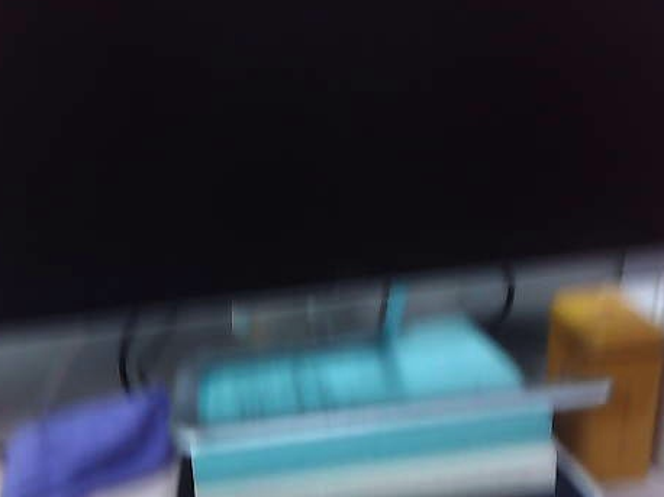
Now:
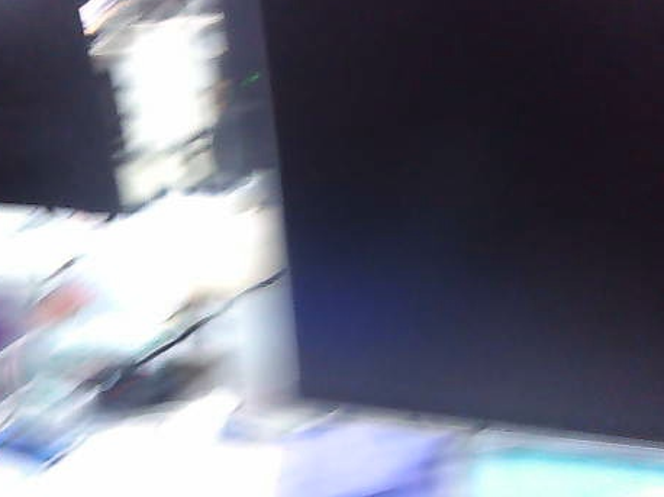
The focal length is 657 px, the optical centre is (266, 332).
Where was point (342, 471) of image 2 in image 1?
[78, 445]
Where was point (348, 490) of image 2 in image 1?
[84, 456]
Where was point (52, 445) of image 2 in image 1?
out of view
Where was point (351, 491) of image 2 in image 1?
[87, 457]
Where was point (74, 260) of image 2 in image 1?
out of view
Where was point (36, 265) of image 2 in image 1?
out of view
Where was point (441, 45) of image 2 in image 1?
out of view
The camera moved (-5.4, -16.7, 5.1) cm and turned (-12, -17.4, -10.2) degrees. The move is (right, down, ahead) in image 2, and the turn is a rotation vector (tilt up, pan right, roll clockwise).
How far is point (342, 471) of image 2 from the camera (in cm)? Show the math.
Match in image 1: (78, 445)
Lens distortion: small
Corrected for the turn = (78, 445) rotated by (12, 17.4, 10.2) degrees = (279, 288)
Parallax in y = 288 − 471 = -183 px
Pixels from centre = 288 − 332 = -44 px
Depth = (focal length × move down − pixels from centre × move ahead) / parallax = (657 × (-16.7) − (-44) × 5.1) / (-183) = (-10971.9 − (-224.4)) / (-183) = -10747.5 / (-183) = 58.7 cm
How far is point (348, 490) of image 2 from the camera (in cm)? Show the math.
Match in image 1: (84, 456)
Lens distortion: small
Corrected for the turn = (84, 456) rotated by (12, 17.4, 10.2) degrees = (283, 300)
Parallax in y = 300 − 490 = -190 px
Pixels from centre = 300 − 332 = -32 px
Depth = (focal length × move down − pixels from centre × move ahead) / parallax = (657 × (-16.7) − (-32) × 5.1) / (-190) = (-10971.9 − (-163.2)) / (-190) = -10808.7 / (-190) = 56.9 cm
